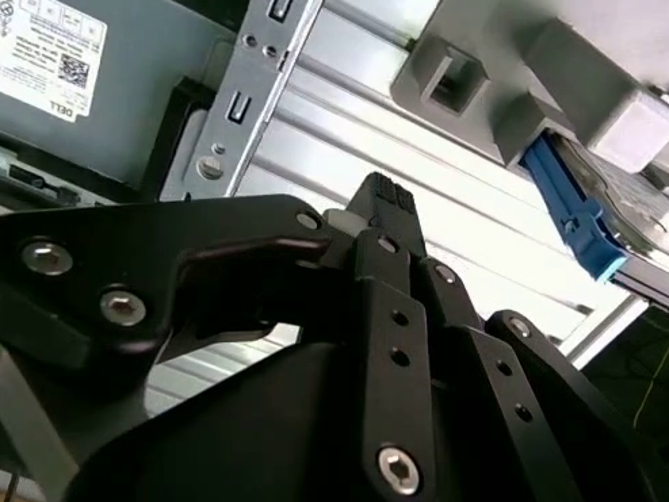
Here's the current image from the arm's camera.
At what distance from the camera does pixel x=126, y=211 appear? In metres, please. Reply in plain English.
The camera sees pixel x=126, y=211 at a depth of 0.090 metres.
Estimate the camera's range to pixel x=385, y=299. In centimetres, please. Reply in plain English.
Looking through the camera, pixel x=385, y=299 is about 9.7 centimetres away.
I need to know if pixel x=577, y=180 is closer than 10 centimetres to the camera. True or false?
false
